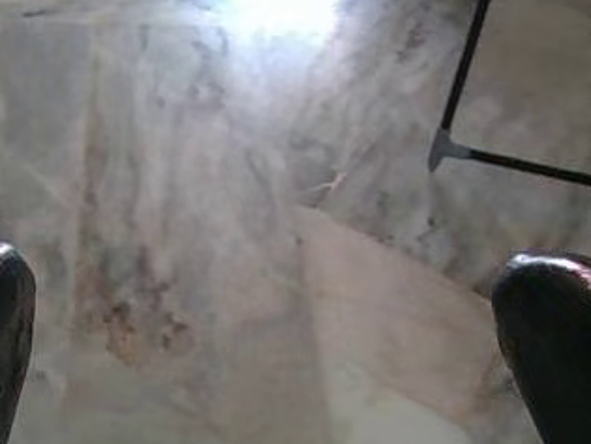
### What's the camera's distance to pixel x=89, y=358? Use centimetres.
90.7 cm

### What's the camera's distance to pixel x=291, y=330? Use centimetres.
99.1 cm

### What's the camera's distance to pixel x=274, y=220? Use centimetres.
111.9 cm

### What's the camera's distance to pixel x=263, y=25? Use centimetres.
146.0 cm

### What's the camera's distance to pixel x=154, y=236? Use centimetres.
105.3 cm

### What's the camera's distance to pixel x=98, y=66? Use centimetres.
128.9 cm

